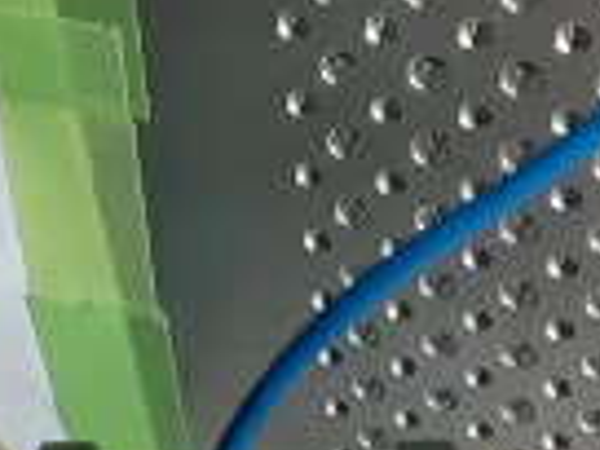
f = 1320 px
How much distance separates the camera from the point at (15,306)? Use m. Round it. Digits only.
0.39
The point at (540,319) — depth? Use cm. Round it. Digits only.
33
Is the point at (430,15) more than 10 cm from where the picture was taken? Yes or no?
Yes
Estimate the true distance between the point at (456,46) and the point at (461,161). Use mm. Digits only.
30
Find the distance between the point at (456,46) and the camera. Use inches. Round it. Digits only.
11
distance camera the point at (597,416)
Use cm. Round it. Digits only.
35
